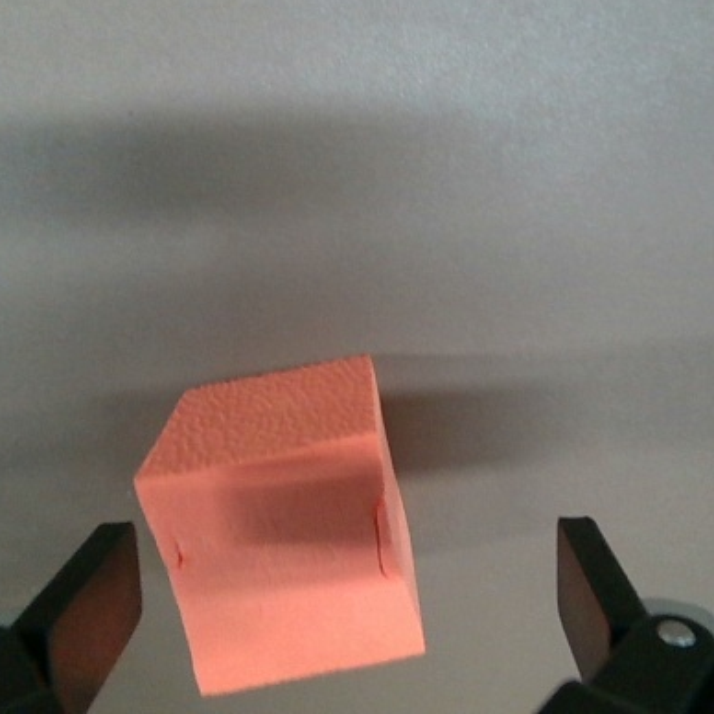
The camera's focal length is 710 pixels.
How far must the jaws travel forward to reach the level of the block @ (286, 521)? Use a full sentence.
Counting only the direction the gripper points, the block @ (286, 521) is ahead of the jaw tips by 0.007 m.
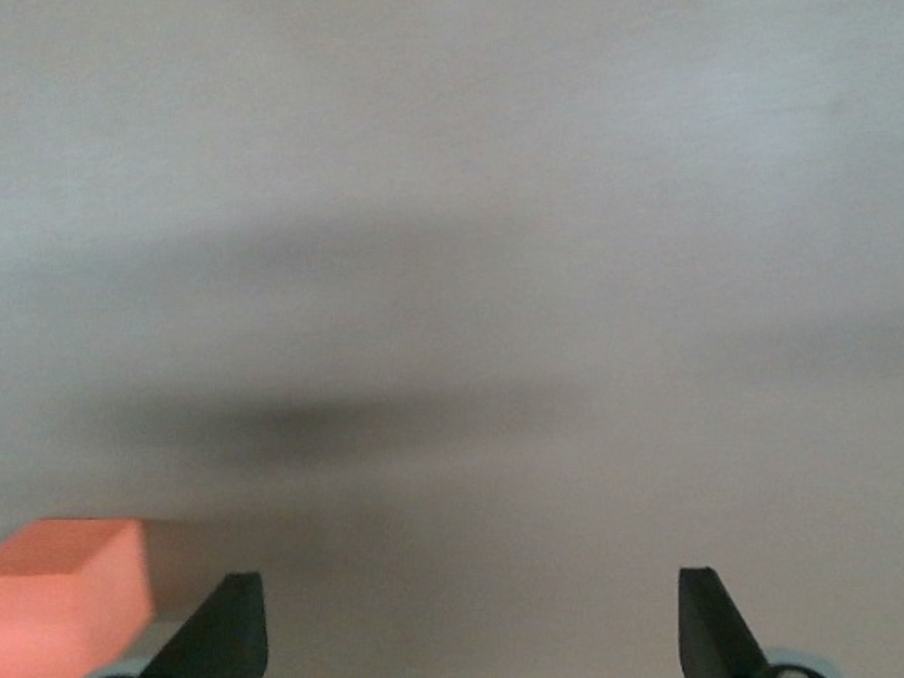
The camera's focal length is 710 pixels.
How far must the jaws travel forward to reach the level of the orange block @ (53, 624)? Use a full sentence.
Counting only the direction the gripper points, the orange block @ (53, 624) is ahead of the jaw tips by 0.128 m.
